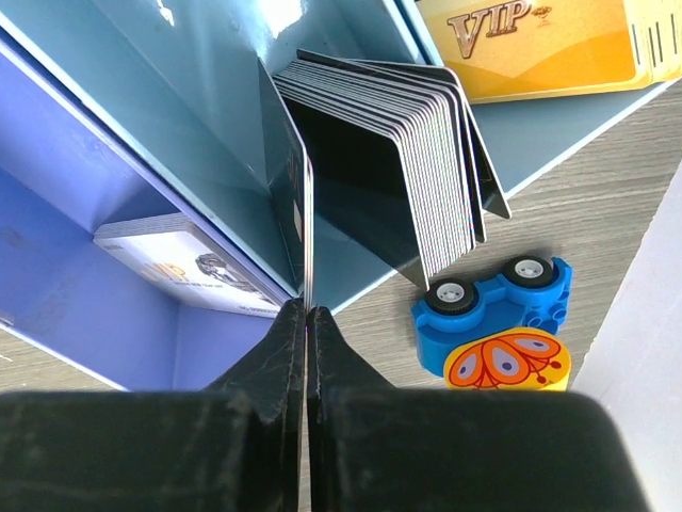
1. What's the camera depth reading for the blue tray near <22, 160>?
0.176 meters
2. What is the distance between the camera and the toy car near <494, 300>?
0.269 meters
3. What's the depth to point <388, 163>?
0.116 meters
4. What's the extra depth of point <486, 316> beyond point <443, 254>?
0.131 meters
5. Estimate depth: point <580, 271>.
0.305 meters
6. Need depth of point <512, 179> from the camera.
0.157 meters
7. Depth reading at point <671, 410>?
0.331 meters
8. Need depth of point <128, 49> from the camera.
0.158 meters
